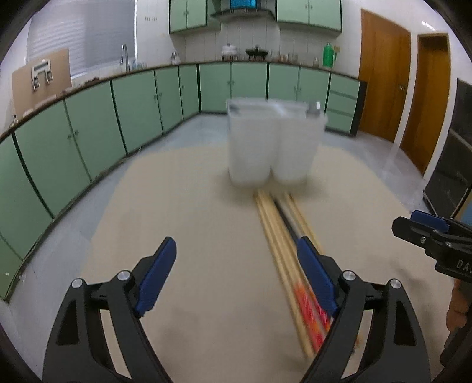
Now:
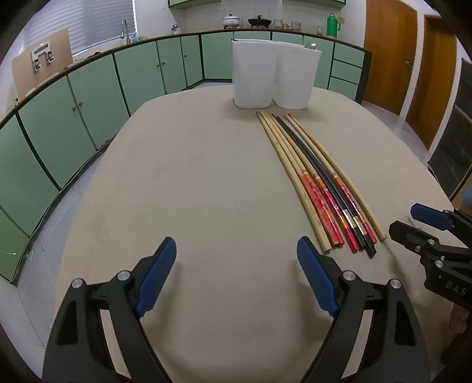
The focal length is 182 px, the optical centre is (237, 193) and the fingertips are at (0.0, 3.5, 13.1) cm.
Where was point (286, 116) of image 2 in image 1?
[285, 197]
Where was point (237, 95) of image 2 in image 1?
[233, 169]
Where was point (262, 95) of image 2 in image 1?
[259, 170]
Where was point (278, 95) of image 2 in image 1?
[276, 165]
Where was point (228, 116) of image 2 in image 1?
[222, 197]
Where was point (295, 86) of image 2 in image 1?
[295, 161]
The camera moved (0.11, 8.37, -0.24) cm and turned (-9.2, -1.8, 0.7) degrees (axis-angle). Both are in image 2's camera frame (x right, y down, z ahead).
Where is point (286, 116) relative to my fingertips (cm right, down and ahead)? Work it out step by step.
Match in image 1: (285, 197)
Lens distortion: too large to triangulate
Depth ≈ 25.6 cm
Right of the camera ≈ 7.6 cm
Down from the camera ≈ -11.8 cm
From the fingertips = (right, down, depth) - fingertips = (7.6, -11.8, 25.6) - (0.0, 3.5, 13.1) = (7.6, -15.3, 12.5) cm
Between the fingers? no
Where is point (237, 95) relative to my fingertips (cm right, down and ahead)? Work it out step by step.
Match in image 1: (233, 169)
Lens distortion: too large to triangulate
Depth ≈ 26.3 cm
Right of the camera ≈ 0.0 cm
Down from the camera ≈ -15.7 cm
From the fingertips = (right, down, depth) - fingertips = (0.0, -15.7, 26.3) - (0.0, 3.5, 13.1) = (0.0, -19.2, 13.2) cm
Between the fingers? no
